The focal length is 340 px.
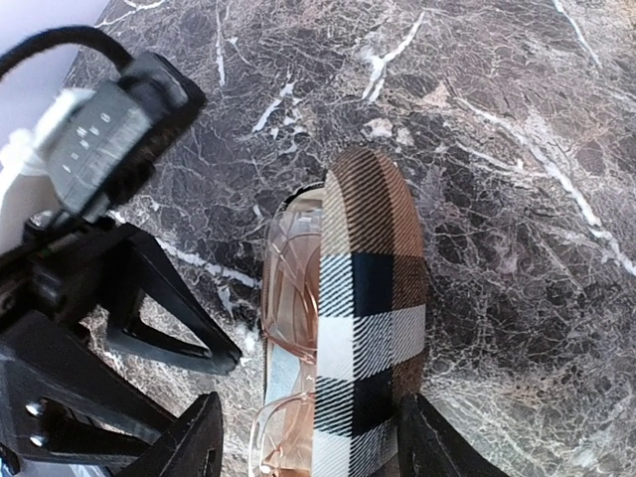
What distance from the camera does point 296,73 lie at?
0.196 metres

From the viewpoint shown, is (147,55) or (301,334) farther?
(301,334)

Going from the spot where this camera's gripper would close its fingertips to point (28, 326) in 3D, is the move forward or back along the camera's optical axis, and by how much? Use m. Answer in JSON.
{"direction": "back", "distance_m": 0.021}

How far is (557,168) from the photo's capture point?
0.128 meters

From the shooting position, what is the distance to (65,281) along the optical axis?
98 mm

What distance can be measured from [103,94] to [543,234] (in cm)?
17.4

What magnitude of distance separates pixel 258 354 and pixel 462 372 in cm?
11.0

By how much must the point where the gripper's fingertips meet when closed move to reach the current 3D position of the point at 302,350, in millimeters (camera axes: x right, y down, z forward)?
(-3, -6, 42)

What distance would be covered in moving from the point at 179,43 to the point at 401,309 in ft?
0.960

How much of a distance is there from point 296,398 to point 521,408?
10.5 centimetres

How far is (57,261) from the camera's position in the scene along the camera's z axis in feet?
0.333

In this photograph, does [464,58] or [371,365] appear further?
[464,58]

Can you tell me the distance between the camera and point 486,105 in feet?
0.478

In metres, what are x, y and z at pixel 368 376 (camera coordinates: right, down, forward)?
(0.015, 0.036, 0.083)

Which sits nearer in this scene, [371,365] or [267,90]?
[371,365]

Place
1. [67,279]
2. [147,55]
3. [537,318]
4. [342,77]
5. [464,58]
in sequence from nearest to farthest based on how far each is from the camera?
[147,55], [67,279], [537,318], [464,58], [342,77]

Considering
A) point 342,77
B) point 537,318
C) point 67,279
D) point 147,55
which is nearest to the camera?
point 147,55

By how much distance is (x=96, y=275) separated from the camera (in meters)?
0.127

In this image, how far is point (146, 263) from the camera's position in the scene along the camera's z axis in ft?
0.466

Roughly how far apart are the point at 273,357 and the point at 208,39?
246 mm

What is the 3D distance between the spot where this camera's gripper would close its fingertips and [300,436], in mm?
54

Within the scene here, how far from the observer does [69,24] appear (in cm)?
35.7

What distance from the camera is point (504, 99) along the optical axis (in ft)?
0.465

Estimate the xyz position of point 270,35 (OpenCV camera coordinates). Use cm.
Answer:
(-2.7, -14.4, 21.0)

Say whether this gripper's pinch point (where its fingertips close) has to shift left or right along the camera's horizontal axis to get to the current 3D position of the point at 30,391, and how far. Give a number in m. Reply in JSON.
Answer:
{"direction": "left", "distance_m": 0.085}

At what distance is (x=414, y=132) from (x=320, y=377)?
0.128m

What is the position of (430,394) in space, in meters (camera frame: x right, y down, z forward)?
(0.058, 0.073, 0.143)
